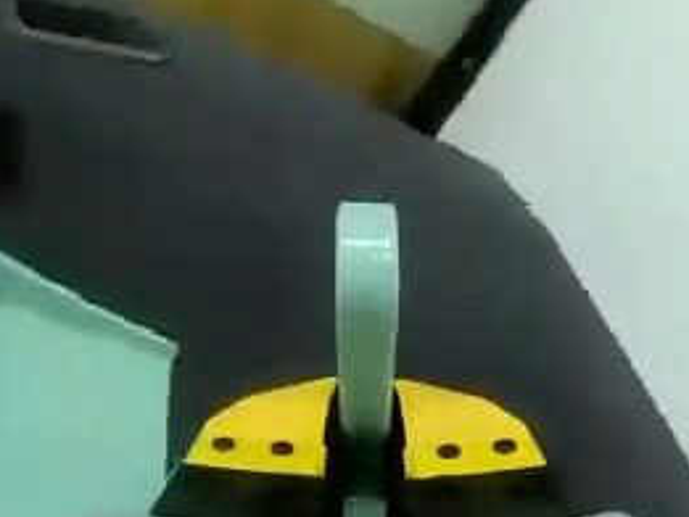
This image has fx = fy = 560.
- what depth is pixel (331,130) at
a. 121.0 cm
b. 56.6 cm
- b. 56.6 cm
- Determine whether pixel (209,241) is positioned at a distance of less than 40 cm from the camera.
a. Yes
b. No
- a. Yes
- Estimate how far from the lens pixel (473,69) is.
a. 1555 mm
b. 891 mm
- b. 891 mm
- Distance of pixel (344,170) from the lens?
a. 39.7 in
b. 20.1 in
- b. 20.1 in
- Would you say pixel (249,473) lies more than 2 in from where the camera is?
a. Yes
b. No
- a. Yes
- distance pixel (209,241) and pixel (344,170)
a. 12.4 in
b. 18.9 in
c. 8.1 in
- c. 8.1 in
